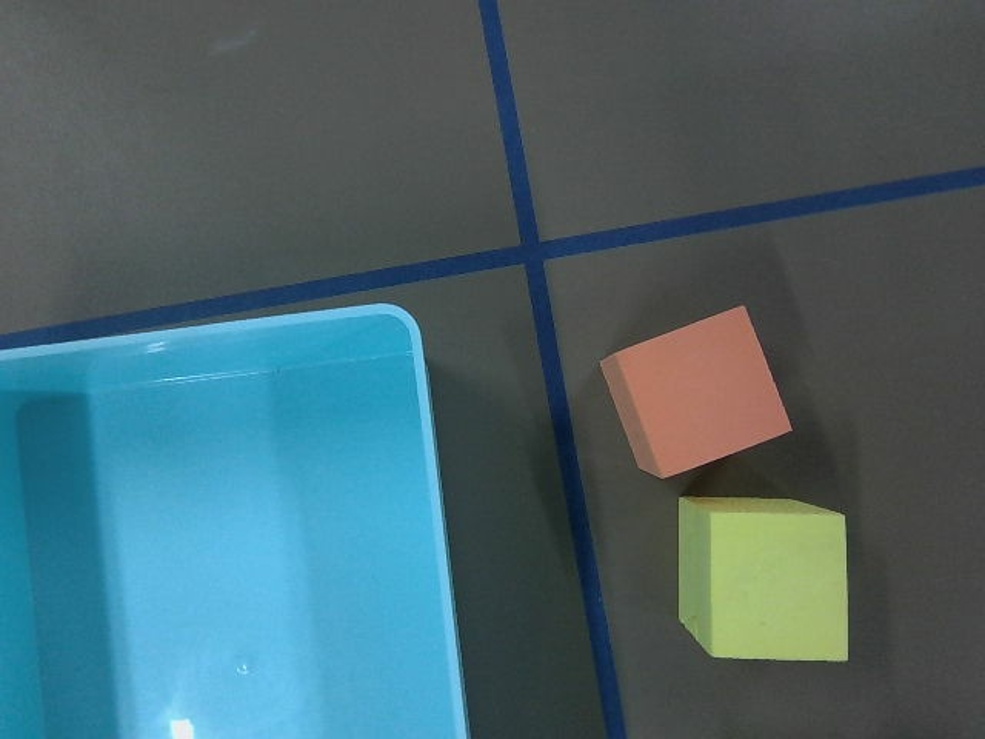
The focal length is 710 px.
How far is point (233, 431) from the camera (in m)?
0.381
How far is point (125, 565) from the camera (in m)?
0.380
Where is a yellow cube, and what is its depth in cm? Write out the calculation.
Pixel: (764, 576)
Edges: (679, 578), (845, 578)
Size in the image = 845 - 679 = 166 px
Physical size ≈ 7.8 cm
Distance = focal length × physical size / size in the image = 710 × 7.8 / 166 = 33.4 cm
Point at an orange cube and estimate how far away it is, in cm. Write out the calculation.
Pixel: (696, 396)
Edges: (671, 331), (719, 458)
Size in the image = √((719 - 671)² + (458 - 331)²) = 136 px
Physical size ≈ 6.1 cm
Distance = focal length × physical size / size in the image = 710 × 6.1 / 136 = 31.8 cm
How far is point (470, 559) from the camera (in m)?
0.378
